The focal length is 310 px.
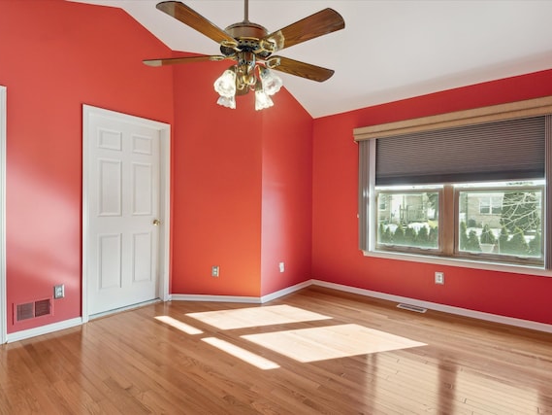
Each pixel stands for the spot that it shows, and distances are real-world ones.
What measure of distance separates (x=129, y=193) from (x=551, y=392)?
3.83 metres

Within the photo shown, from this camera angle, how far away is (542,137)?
2.97 m

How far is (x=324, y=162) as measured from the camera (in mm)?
4422

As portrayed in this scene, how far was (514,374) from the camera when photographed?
7.37 feet

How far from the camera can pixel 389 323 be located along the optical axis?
10.3ft

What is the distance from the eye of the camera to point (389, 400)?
6.33 ft

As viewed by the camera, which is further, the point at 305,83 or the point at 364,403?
the point at 305,83

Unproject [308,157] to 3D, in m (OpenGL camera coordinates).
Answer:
(0.46, 0.70, -4.47)

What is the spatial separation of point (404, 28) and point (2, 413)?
3.96 metres

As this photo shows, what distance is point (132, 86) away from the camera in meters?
3.30

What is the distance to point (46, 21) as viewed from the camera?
2.69 m

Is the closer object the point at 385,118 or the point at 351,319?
the point at 351,319

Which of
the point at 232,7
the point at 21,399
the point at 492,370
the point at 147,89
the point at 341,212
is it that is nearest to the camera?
the point at 21,399

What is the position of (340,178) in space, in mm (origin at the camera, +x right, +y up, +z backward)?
(855, 390, -4261)

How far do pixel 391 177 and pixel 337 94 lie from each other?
121cm

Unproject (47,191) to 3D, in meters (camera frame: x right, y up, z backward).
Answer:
(-2.04, 0.14, -2.72)

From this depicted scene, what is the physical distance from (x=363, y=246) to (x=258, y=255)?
1343 mm

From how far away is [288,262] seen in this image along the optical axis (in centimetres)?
414

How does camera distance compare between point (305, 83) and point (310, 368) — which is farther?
point (305, 83)

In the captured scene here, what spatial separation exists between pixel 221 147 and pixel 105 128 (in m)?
1.23

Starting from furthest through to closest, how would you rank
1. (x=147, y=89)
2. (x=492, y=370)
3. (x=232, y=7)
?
1. (x=147, y=89)
2. (x=232, y=7)
3. (x=492, y=370)

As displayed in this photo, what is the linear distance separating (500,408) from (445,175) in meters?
2.26

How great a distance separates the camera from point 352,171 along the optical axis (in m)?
4.14
